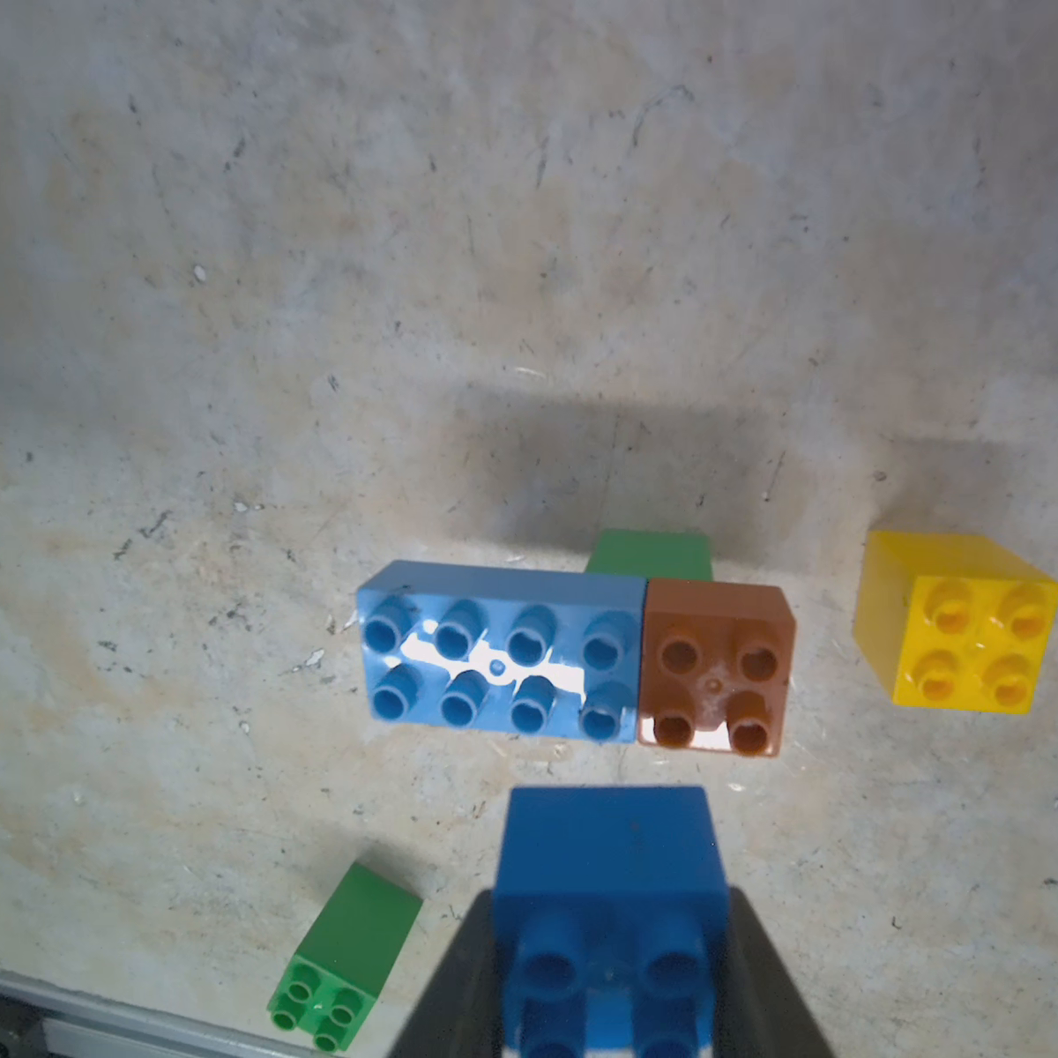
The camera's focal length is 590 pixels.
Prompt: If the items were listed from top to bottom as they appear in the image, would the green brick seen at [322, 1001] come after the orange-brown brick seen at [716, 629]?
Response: Yes.

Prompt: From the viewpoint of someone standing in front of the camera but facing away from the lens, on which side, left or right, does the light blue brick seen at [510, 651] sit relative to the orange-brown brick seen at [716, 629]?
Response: Left.

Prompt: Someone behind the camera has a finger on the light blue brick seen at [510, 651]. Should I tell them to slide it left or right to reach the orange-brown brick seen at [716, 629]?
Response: Right.

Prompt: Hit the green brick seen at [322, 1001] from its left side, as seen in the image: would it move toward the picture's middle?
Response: Yes.

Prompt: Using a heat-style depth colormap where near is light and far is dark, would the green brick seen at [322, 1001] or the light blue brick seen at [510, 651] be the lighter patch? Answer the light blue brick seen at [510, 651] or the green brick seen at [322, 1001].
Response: The light blue brick.

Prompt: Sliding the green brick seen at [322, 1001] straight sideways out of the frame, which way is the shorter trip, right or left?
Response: Left.

